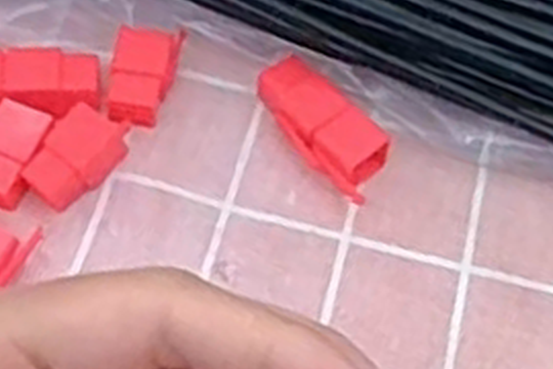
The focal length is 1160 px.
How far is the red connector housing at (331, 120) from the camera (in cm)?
38.5
